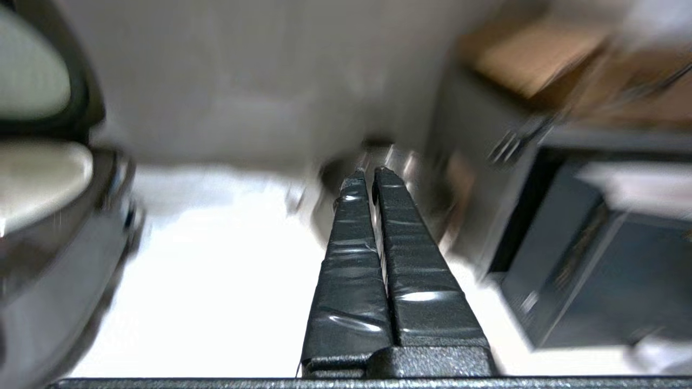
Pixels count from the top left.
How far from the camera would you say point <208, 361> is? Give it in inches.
16.7 in
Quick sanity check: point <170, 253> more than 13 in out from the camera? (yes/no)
Yes
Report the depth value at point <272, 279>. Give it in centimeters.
53.8 cm
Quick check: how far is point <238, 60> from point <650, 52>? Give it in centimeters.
62.8 cm
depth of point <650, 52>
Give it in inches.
16.3 in
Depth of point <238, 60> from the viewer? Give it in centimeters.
66.2 cm
